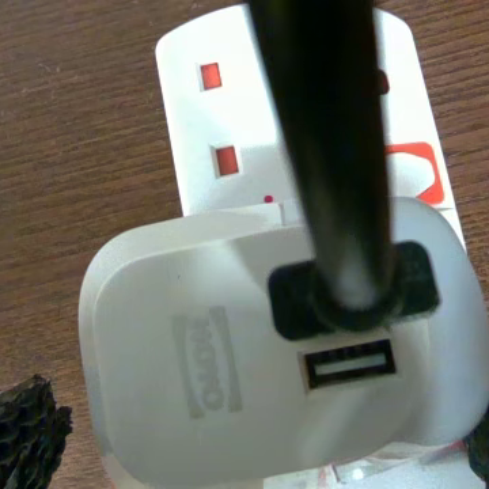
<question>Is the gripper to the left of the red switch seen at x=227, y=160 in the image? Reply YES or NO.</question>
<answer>NO</answer>
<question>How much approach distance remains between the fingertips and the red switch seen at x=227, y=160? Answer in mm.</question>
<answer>about 37 millimeters</answer>
